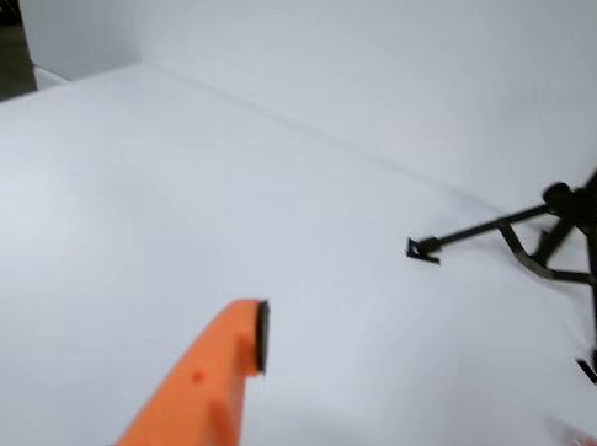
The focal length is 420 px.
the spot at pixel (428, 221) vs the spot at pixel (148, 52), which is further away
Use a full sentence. Of the spot at pixel (428, 221) and the spot at pixel (148, 52), the one with the larger depth is the spot at pixel (148, 52).
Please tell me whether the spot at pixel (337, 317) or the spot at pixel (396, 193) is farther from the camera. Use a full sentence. Of the spot at pixel (337, 317) and the spot at pixel (396, 193), the more remote from the camera is the spot at pixel (396, 193).
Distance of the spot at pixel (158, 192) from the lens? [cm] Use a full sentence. From the lens, the spot at pixel (158, 192) is about 40.6 centimetres away.
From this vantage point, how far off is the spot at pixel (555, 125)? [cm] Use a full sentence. The camera sees the spot at pixel (555, 125) at a depth of 39.3 centimetres.
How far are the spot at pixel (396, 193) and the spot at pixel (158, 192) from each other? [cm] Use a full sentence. Measured point to point, the spot at pixel (396, 193) and the spot at pixel (158, 192) are 24.8 centimetres apart.
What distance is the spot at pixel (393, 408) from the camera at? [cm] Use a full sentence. The estimated depth of the spot at pixel (393, 408) from the camera is 27.6 centimetres.
